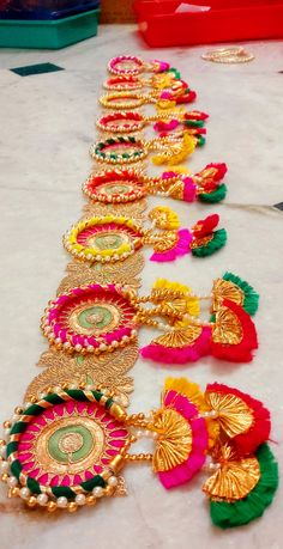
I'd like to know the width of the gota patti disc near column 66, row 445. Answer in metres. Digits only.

0.077

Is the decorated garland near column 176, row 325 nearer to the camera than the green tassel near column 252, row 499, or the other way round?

green tassel

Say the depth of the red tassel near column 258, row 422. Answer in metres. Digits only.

0.490

